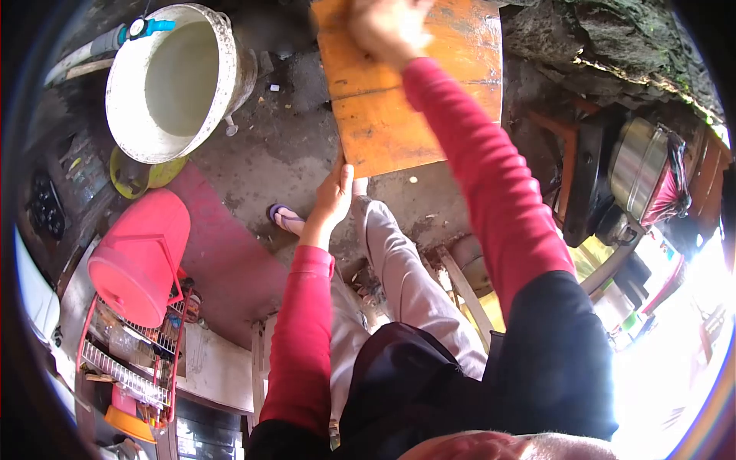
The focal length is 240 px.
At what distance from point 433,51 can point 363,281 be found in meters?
1.04

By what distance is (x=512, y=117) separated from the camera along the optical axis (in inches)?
33.80

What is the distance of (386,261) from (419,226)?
0.56m

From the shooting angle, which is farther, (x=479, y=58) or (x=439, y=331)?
(x=439, y=331)

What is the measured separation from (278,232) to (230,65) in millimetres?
743

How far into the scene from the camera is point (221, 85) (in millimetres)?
263

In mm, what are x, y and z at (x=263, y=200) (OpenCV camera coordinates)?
(-443, -84, 838)

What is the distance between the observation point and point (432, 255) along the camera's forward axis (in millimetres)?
1266

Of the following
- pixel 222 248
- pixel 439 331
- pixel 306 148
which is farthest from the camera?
pixel 222 248

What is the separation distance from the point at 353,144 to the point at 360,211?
1.444 ft

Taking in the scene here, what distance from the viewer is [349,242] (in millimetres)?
1095

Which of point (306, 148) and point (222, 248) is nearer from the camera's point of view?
point (306, 148)

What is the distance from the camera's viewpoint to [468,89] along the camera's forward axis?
340mm

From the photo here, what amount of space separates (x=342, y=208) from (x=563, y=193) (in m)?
0.99

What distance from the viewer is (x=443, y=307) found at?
0.49m

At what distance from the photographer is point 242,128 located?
0.66m

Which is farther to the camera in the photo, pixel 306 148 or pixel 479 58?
pixel 306 148

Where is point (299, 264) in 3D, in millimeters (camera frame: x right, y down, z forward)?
(-124, 65, 353)

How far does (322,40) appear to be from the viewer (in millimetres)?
250

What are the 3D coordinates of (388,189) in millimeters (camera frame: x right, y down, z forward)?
(42, -138, 977)

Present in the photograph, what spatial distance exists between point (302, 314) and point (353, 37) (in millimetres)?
393

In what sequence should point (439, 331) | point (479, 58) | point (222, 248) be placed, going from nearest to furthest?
point (479, 58) → point (439, 331) → point (222, 248)

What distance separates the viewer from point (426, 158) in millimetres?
408
